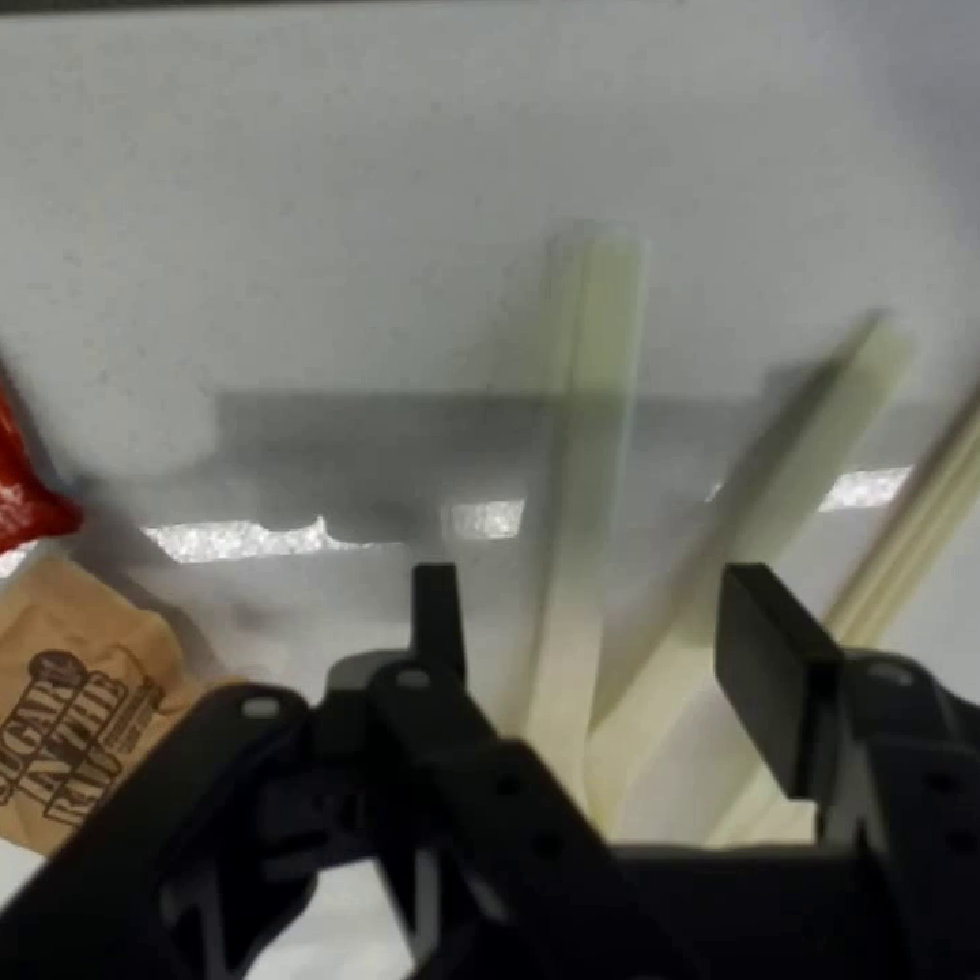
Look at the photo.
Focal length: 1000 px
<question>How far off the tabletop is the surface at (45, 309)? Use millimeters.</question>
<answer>0 mm.</answer>
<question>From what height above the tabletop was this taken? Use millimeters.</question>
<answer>156 mm.</answer>
